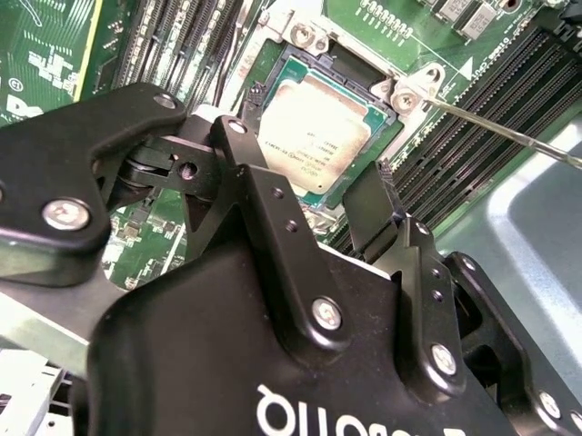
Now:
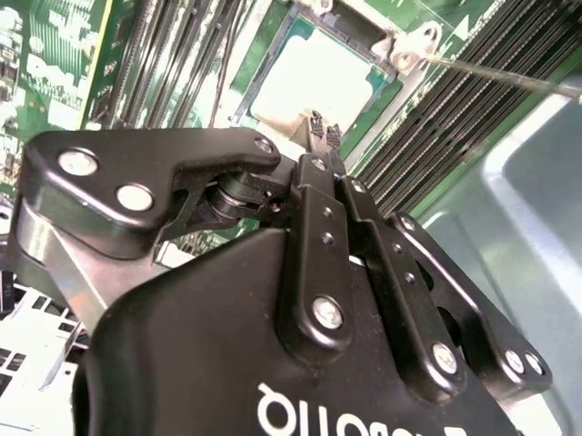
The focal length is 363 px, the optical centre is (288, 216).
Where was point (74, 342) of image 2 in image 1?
[61, 380]
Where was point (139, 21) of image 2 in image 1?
[124, 63]
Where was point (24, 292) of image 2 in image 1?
hidden
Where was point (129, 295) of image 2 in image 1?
on the gripper
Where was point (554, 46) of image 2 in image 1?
[562, 88]
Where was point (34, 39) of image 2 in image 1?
[13, 79]
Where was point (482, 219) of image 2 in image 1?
[486, 264]
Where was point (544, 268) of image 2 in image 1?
[554, 328]
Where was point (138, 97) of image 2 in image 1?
hidden
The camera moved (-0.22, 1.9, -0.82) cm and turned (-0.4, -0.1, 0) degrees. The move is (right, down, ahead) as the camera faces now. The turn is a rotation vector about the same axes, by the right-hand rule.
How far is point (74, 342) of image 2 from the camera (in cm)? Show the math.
Same point in image 1: (61, 380)
Lens distortion: small
Corrected for the turn = (61, 380) rotated by (0.4, 0.1, 0) degrees = (63, 377)
Shift in y = 377 − 342 = 35 px
Pixels from centre = 377 − 216 = 161 px
Depth = (focal length × move down − pixels from centre × move ahead) / shift = (363 × 1.9 − 161 × (-0.82)) / 35 = (689.7 − (-132.02)) / 35 = 821.72 / 35 = 23.5 cm
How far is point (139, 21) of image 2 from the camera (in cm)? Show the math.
Same point in image 1: (124, 63)
Lens distortion: small
Corrected for the turn = (124, 63) rotated by (0.4, 0.1, 0) degrees = (124, 60)
Shift in y = 60 − 21 = 39 px
Pixels from centre = 60 − 216 = -156 px
Depth = (focal length × move down − pixels from centre × move ahead) / shift = (363 × 1.9 − (-156) × (-0.82)) / 39 = (689.7 − 127.92) / 39 = 561.78 / 39 = 14.4 cm
